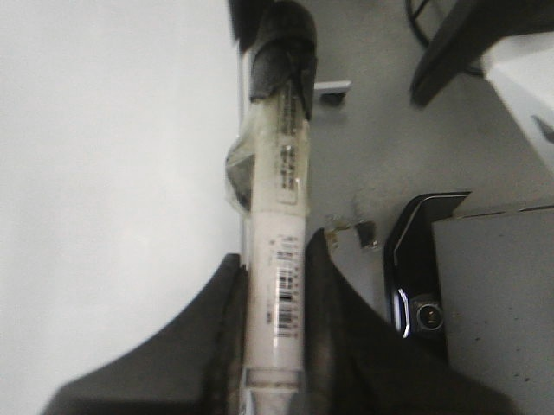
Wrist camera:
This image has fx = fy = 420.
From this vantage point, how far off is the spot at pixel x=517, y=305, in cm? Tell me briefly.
From the lens, the spot at pixel x=517, y=305 is about 61 cm away.

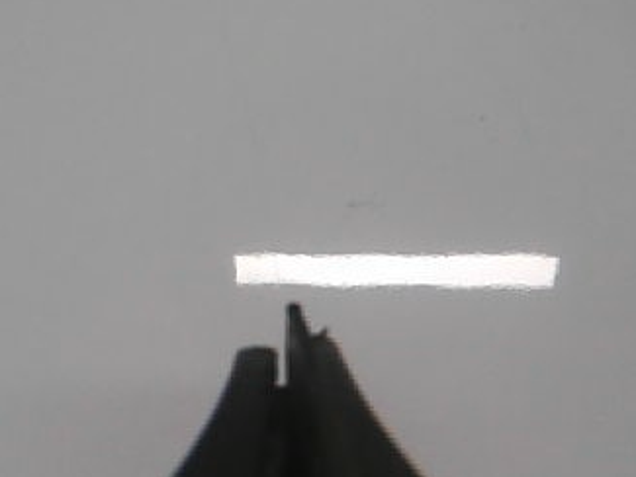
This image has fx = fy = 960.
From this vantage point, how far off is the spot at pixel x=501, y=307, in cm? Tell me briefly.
From the lens, the spot at pixel x=501, y=307 is about 34 cm away.

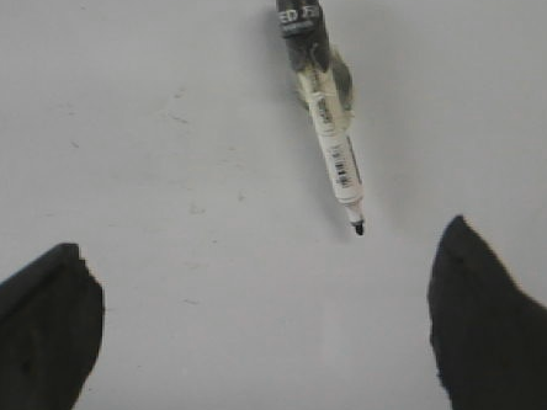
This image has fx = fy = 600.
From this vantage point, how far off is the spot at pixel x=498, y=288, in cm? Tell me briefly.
From the lens, the spot at pixel x=498, y=288 is about 9 cm away.

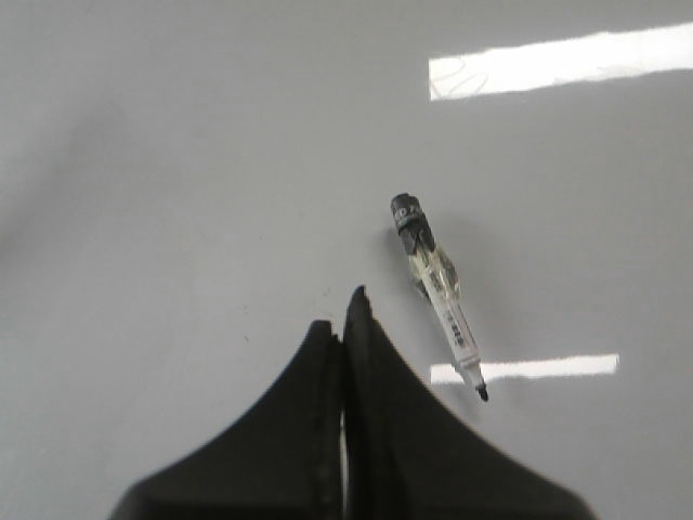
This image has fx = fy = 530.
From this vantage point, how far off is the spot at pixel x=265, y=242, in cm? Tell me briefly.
From the lens, the spot at pixel x=265, y=242 is about 38 cm away.

